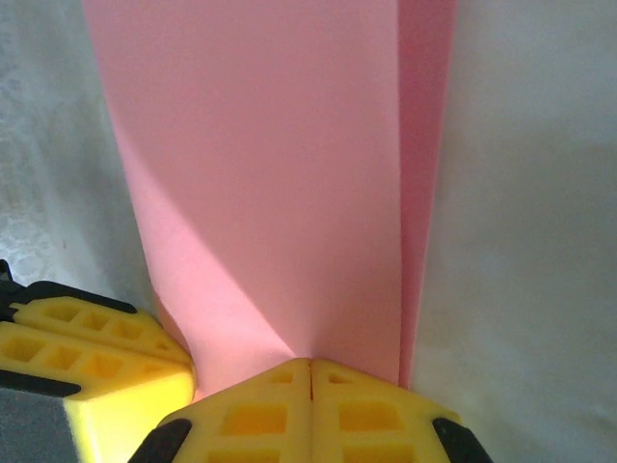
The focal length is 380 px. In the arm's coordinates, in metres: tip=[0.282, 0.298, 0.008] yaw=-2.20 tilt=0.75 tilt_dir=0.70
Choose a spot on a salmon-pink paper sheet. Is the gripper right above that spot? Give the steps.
Salmon-pink paper sheet: pixel (275, 121)
Where the gripper would land: (316, 374)
Offset right in the image: about -0.010 m
Offset up in the image: about 0.062 m
Image right, in the arm's axes = (cos(yaw), sin(yaw)) = (cos(-2.20), sin(-2.20)) = (-0.589, -0.808)
Image up, in the arm's axes = (-sin(yaw), cos(yaw)) = (0.808, -0.589)
Move = offset right * image right + offset up * image up = -0.010 * (-0.589, -0.808) + 0.062 * (0.808, -0.589) = (0.056, -0.028) m
Target = tip + move = (0.282, 0.298) + (0.056, -0.028) = (0.338, 0.270) m
Distance to move = sqrt(0.056^2 + (-0.028)^2) = 0.063 m
Lined up (within 0.02 m)? 0.063 >= 0.02, so no
